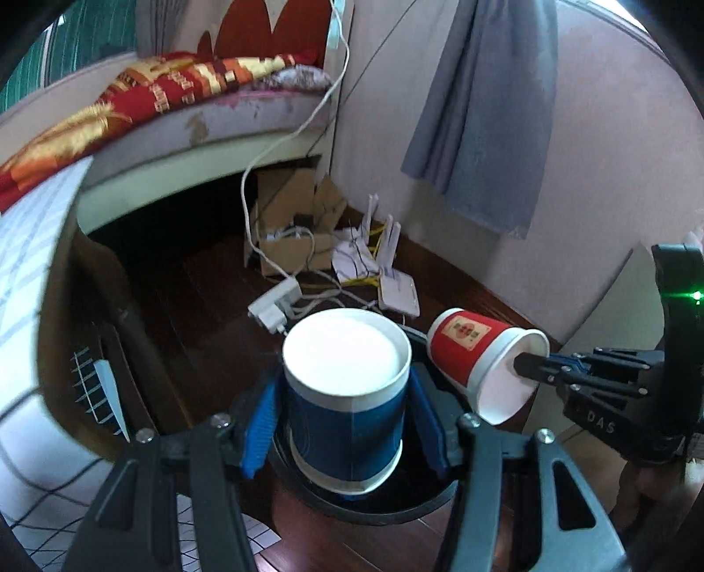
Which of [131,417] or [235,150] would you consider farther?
[235,150]

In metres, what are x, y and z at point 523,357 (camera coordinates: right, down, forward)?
(0.135, 0.042, 0.166)

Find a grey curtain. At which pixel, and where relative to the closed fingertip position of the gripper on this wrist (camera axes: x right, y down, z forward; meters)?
(480,110), offset (0.246, -0.376, 0.216)

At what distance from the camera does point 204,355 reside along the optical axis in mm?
529

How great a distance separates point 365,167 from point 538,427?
0.86m

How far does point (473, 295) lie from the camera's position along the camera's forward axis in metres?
0.72

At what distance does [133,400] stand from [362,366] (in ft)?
1.58

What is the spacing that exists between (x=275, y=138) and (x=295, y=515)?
875 millimetres

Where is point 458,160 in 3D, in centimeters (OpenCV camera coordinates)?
(22.2, -27.0, 43.5)

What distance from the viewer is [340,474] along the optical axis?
0.10 metres

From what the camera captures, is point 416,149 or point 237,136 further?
point 237,136

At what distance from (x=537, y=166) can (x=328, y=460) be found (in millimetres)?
518

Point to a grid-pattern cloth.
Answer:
(27, 264)

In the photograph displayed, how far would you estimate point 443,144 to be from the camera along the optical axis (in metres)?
0.46

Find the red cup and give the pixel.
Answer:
(480, 352)

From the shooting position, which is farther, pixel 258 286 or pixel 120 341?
pixel 258 286

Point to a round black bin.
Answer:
(396, 511)

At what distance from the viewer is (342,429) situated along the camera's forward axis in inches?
3.66

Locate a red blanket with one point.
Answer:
(176,88)

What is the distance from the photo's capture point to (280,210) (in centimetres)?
84.3

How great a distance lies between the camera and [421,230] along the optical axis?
772mm

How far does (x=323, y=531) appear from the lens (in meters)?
0.33

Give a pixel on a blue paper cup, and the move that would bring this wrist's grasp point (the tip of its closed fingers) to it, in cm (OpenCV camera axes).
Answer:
(348, 396), offset (0.2, -0.2, -4.3)
